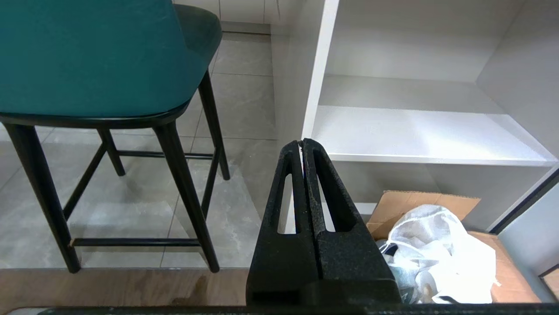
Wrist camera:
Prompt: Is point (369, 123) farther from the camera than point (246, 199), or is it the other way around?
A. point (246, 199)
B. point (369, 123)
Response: A

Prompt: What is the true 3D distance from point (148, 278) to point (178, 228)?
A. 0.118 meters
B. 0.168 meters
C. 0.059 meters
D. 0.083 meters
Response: B

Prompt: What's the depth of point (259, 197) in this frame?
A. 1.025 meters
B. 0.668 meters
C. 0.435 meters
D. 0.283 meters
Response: A

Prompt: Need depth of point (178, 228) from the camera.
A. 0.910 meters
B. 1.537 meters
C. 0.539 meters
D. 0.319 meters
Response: A

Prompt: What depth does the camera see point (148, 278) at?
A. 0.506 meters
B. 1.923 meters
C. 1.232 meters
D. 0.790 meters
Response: D

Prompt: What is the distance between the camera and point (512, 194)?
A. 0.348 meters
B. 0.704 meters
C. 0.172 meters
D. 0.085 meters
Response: B

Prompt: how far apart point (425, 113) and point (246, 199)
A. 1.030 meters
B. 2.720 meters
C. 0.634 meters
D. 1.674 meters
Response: C

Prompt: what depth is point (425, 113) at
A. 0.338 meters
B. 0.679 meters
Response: B

